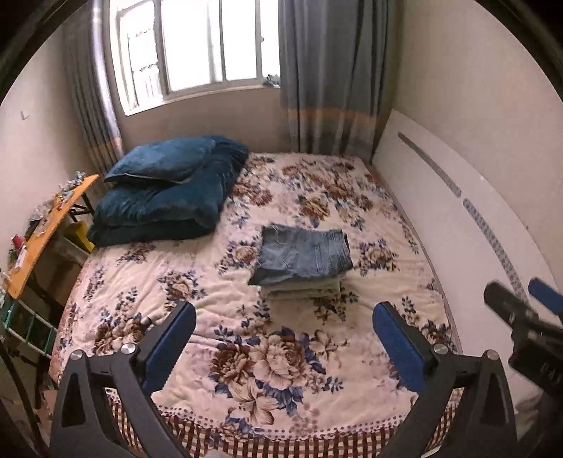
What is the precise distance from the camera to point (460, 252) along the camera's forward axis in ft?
2.29

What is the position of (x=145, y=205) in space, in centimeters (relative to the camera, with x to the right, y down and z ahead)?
(-66.3, -16.9, 89.5)

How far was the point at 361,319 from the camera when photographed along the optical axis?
698 mm

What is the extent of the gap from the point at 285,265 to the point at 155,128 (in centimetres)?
175.5

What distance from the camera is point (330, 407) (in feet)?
1.63

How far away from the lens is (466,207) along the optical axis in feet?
2.22

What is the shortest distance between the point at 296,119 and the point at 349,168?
21.25 inches

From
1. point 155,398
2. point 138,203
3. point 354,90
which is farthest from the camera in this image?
point 354,90

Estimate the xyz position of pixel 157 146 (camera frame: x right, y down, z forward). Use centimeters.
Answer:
(-74.9, -56.1, 106.2)

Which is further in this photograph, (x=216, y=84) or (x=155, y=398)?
(x=216, y=84)

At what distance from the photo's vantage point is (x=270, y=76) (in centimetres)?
131.0

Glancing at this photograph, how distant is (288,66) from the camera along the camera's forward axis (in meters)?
1.12

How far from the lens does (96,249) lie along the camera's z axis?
91.3cm

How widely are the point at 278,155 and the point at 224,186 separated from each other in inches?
22.22

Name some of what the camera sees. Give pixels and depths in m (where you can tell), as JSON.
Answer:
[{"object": "pillow", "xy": [161, 160], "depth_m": 0.963}, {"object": "floral bed", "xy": [281, 359], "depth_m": 0.610}, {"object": "orange side table", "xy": [46, 228]}, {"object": "white headboard", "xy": [457, 218], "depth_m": 0.731}]

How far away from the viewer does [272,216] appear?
1057 millimetres

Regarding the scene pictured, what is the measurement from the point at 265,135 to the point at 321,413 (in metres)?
1.77
